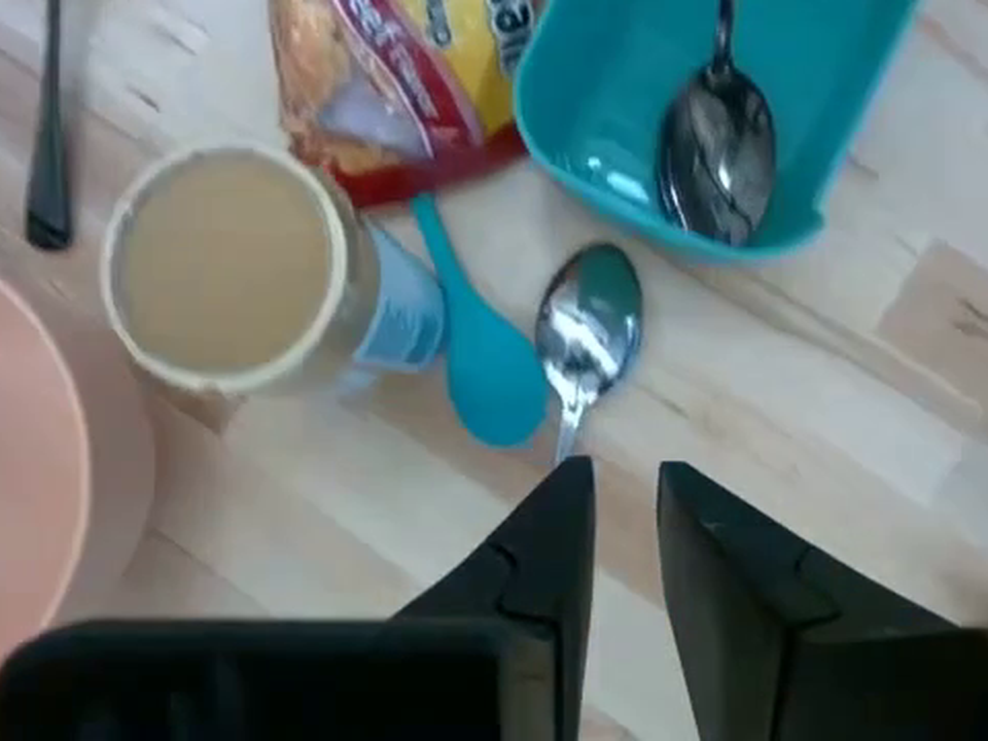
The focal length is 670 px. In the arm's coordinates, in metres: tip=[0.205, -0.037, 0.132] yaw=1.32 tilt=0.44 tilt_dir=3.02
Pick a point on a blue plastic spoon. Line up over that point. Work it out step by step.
Blue plastic spoon: pixel (495, 369)
Where the gripper would land: (618, 452)
Error right in the image ~ -0.047 m
Error up in the image ~ 0.030 m
Image right, in the arm's axes = (cos(yaw), sin(yaw)) = (cos(1.32), sin(1.32)) = (0.248, 0.969)
Image up, in the arm's axes = (-sin(yaw), cos(yaw)) = (-0.969, 0.248)
Move = error right * image right + error up * image up = -0.047 * (0.248, 0.969) + 0.030 * (-0.969, 0.248) = (-0.041, -0.038) m
Target = tip + move = (0.205, -0.037) + (-0.041, -0.038) = (0.164, -0.075) m
Distance to move = sqrt((-0.041)**2 + (-0.038)**2) = 0.056 m
Lined up before the move (within 0.02 m)? 0.056 >= 0.02, so no
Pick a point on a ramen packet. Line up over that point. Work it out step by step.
Ramen packet: pixel (394, 64)
Where the gripper would land: (618, 452)
Error right in the image ~ -0.076 m
Error up in the image ~ 0.131 m
Image right, in the arm's axes = (cos(yaw), sin(yaw)) = (cos(1.32), sin(1.32)) = (0.248, 0.969)
Image up, in the arm's axes = (-sin(yaw), cos(yaw)) = (-0.969, 0.248)
Move = error right * image right + error up * image up = -0.076 * (0.248, 0.969) + 0.131 * (-0.969, 0.248) = (-0.146, -0.041) m
Target = tip + move = (0.205, -0.037) + (-0.146, -0.041) = (0.059, -0.078) m
Distance to move = sqrt((-0.146)**2 + (-0.041)**2) = 0.152 m
Lined up before the move (within 0.02 m)? 0.152 >= 0.02, so no
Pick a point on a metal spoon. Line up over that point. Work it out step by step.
Metal spoon: pixel (591, 309)
Where the gripper would land: (618, 452)
Error right in the image ~ -0.010 m
Error up in the image ~ 0.053 m
Image right, in the arm's axes = (cos(yaw), sin(yaw)) = (cos(1.32), sin(1.32)) = (0.248, 0.969)
Image up, in the arm's axes = (-sin(yaw), cos(yaw)) = (-0.969, 0.248)
Move = error right * image right + error up * image up = -0.010 * (0.248, 0.969) + 0.053 * (-0.969, 0.248) = (-0.054, 0.003) m
Target = tip + move = (0.205, -0.037) + (-0.054, 0.003) = (0.151, -0.034) m
Distance to move = sqrt((-0.054)**2 + 0.003**2) = 0.054 m
Lined up before the move (within 0.02 m)? 0.054 >= 0.02, so no
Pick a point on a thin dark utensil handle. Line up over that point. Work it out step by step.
Thin dark utensil handle: pixel (46, 186)
Where the gripper would land: (618, 452)
Error right in the image ~ -0.230 m
Error up in the image ~ 0.104 m
Image right, in the arm's axes = (cos(yaw), sin(yaw)) = (cos(1.32), sin(1.32)) = (0.248, 0.969)
Image up, in the arm's axes = (-sin(yaw), cos(yaw)) = (-0.969, 0.248)
Move = error right * image right + error up * image up = -0.230 * (0.248, 0.969) + 0.104 * (-0.969, 0.248) = (-0.158, -0.197) m
Target = tip + move = (0.205, -0.037) + (-0.158, -0.197) = (0.047, -0.234) m
Distance to move = sqrt((-0.158)**2 + (-0.197)**2) = 0.253 m
Lined up before the move (within 0.02 m)? 0.253 >= 0.02, so no
